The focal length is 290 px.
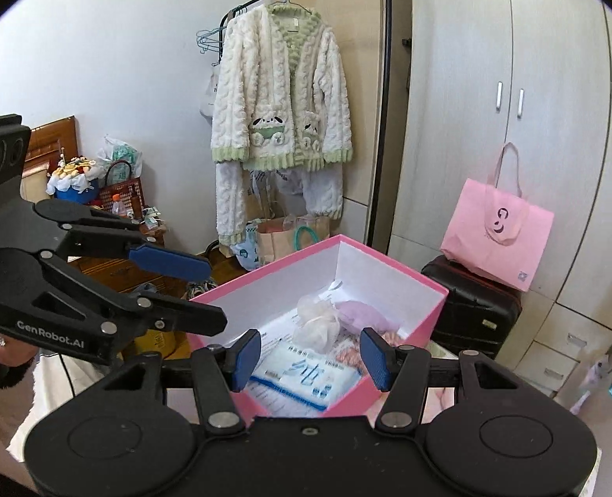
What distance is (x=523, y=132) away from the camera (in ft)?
2.145

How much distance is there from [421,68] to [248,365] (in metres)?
1.033

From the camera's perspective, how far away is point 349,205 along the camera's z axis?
52.56 inches

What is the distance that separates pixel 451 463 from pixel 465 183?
3.056 ft

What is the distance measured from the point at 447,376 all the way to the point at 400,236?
1.059m

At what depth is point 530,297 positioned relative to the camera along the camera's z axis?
2.602 feet

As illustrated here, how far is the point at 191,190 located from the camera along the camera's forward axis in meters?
1.483

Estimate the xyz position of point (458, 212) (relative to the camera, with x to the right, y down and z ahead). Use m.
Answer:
(0.468, -0.117, 0.807)

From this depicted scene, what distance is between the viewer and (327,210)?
1.318 m

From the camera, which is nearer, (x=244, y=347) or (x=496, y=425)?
(x=496, y=425)

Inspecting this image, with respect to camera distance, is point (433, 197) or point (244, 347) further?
point (433, 197)

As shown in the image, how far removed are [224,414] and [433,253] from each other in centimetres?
107.6

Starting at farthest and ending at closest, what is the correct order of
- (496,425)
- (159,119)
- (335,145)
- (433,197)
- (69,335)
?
(159,119)
(335,145)
(433,197)
(69,335)
(496,425)

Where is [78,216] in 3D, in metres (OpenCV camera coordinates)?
(-0.153, -0.025, 0.152)

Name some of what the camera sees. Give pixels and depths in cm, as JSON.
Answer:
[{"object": "black suitcase", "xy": [475, 315], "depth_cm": 73.8}, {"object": "fluffy cardigan", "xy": [283, 106], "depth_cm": 92.0}]

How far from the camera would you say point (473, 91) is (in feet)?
2.338

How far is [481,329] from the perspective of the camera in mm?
730

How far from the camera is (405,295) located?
1.348 feet
